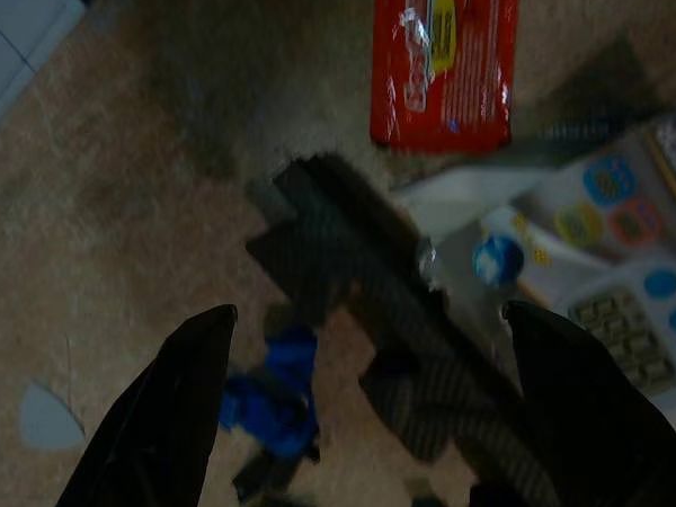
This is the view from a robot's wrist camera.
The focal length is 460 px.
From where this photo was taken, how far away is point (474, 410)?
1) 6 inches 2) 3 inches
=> 1
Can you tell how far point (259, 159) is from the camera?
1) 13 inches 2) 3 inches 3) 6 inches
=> 3
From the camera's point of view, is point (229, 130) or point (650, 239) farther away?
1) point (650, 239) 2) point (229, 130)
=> 2
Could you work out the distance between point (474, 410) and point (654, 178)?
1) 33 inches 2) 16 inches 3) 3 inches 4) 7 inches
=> 3
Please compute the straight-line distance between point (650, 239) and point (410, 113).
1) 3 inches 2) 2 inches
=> 1
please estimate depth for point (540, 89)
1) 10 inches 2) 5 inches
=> 2
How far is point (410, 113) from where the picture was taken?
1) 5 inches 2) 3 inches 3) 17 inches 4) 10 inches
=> 1
